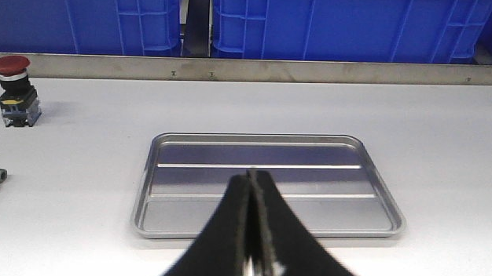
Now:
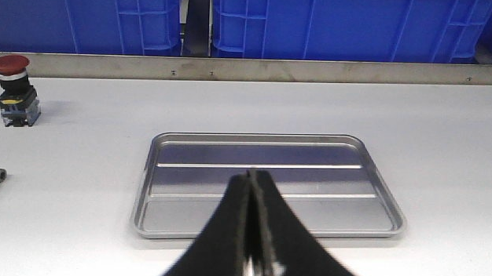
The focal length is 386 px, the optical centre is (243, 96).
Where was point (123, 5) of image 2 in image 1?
[123, 5]
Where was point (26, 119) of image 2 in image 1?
[26, 119]
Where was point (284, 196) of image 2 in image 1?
[284, 196]
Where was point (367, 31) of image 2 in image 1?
[366, 32]
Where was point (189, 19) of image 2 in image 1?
[188, 19]
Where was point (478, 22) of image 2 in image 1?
[477, 22]
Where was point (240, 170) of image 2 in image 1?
[240, 170]
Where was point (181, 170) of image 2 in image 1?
[181, 170]
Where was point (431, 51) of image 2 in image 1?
[431, 51]
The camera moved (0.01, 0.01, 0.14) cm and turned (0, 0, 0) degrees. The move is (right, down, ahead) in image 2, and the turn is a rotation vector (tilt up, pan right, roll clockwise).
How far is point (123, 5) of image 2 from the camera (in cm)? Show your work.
In image 1: (123, 5)
Lens distortion: small
With the camera's turn undone = (123, 5) rotated by (0, 0, 0) degrees = (123, 5)
Shift in x = 123 − 123 = 0 px, too small to triangulate
Estimated depth ≈ 52.1 cm
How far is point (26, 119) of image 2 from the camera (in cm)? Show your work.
In image 1: (26, 119)
Lens distortion: small
With the camera's turn undone = (26, 119) rotated by (0, 0, 0) degrees = (26, 119)
Shift in x = 26 − 26 = 0 px, too small to triangulate
Estimated depth ≈ 44.7 cm
